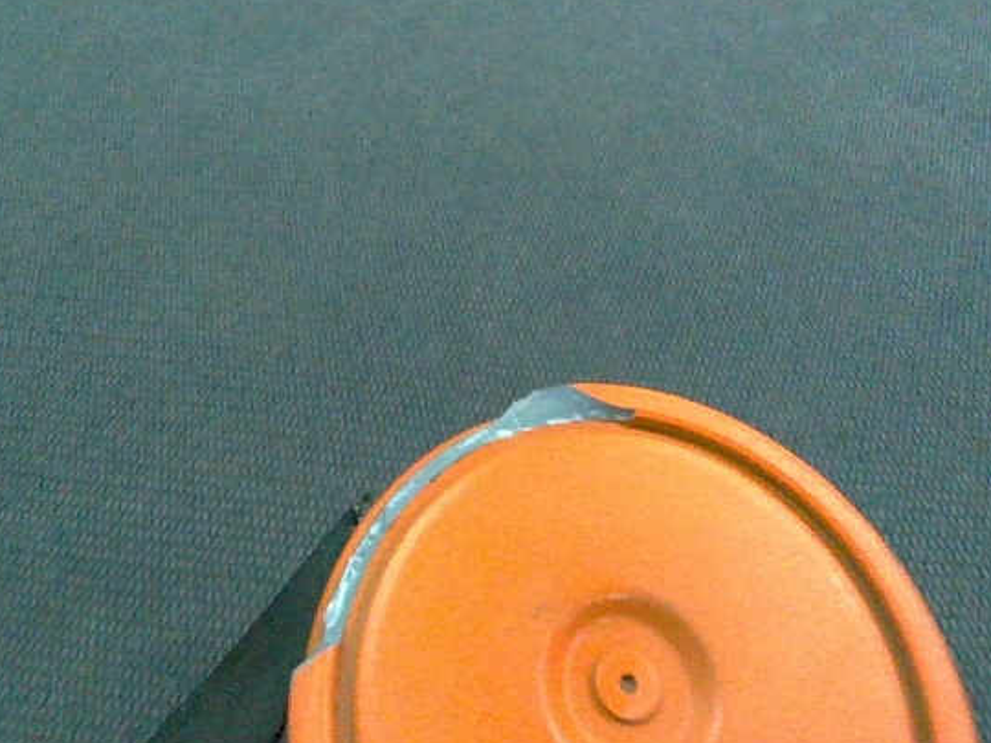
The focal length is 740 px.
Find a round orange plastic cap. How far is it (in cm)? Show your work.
Location: (641, 608)
Opposite edges: (327, 583), (913, 583)
Apparent size = 913 - 327 = 586 px
Actual size ≈ 5.0 cm
Depth = focal length * actual size / apparent size = 740 * 5.0 / 586 = 6.3 cm
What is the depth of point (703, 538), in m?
0.06
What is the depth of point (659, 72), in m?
0.22
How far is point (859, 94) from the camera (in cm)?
21.5
